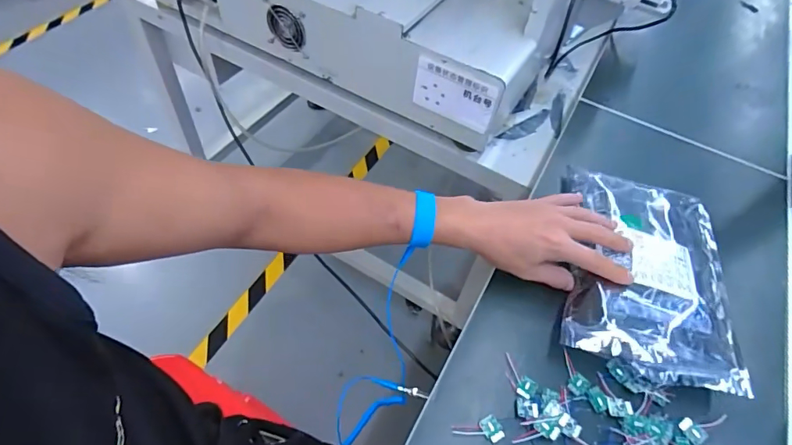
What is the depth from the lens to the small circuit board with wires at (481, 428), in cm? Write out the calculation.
Opposite edges: (453, 434), (497, 419)
Real span across the line of sight ≈ 4.0 cm
Span in pixels = √((497 − 453)² + (434 − 419)²) = 46 px
Focal length ≈ 450 px
Depth = focal length × real span ÷ span in pixels = 450 × 4.0 ÷ 46 = 39.1 cm
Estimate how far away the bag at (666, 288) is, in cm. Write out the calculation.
Opposite edges: (656, 187), (656, 385)
Real span across the line of sight ≈ 21.5 cm
Span in pixels = 385 − 187 = 198 px
Depth = focal length × real span ÷ span in pixels = 450 × 21.5 ÷ 198 = 48.9 cm
